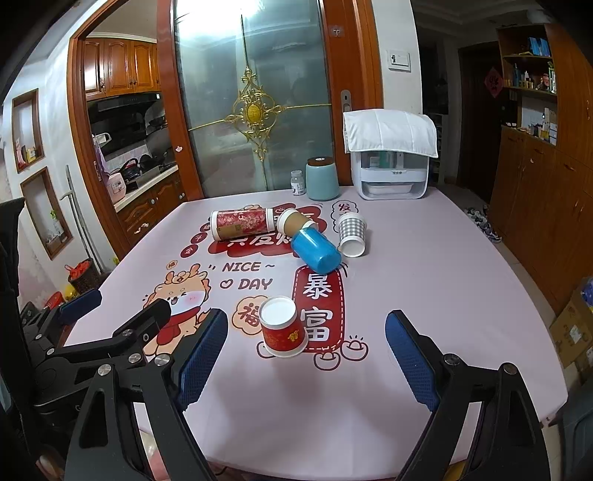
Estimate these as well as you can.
Looking through the camera, the spot at (x=257, y=157) is about 868 mm away.
The straight-line distance between the spot at (x=235, y=279) and the spot at (x=363, y=381) is 336 mm.
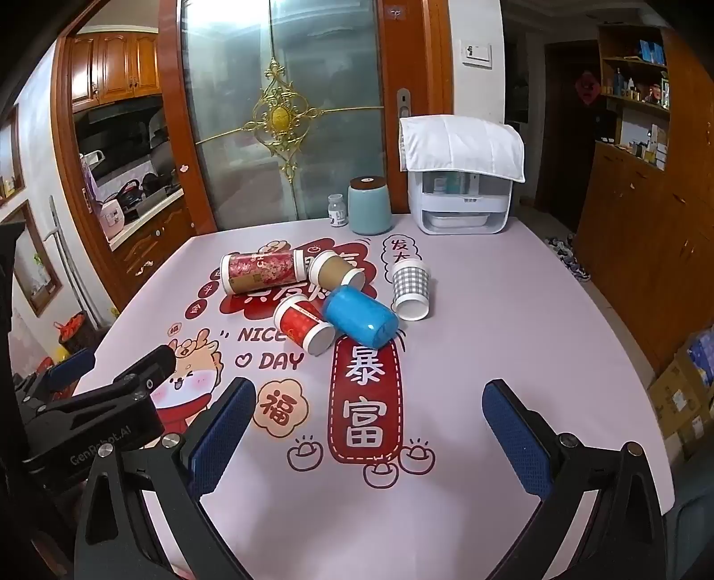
Looking through the camera, the spot at (x=424, y=445) is about 291 mm away.
The straight-line distance between the spot at (x=381, y=457) and the spot at (x=412, y=135) is 593 mm.
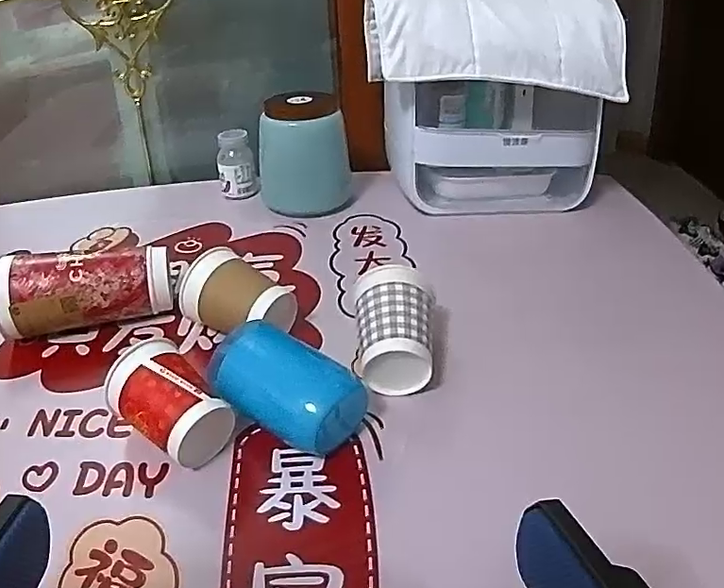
Looking through the camera, the spot at (x=1, y=554) is about 80 mm away.
The straight-line distance between the spot at (x=514, y=75) and the spot at (x=25, y=232) is 661 mm.
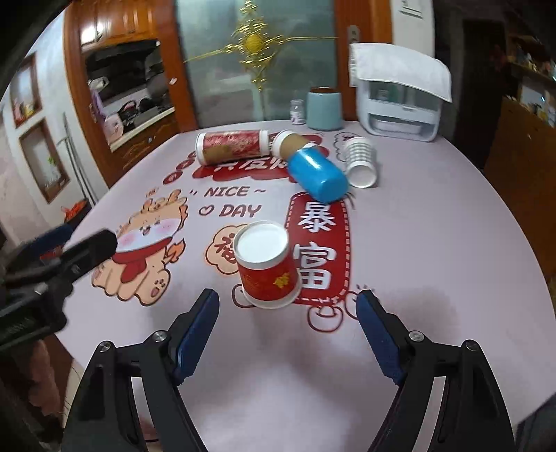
Looking through the camera, the spot at (x=110, y=186) is about 1056 mm away.
The straight-line distance between the spot at (x=135, y=228) and the spot at (x=110, y=186) is 1198 mm.
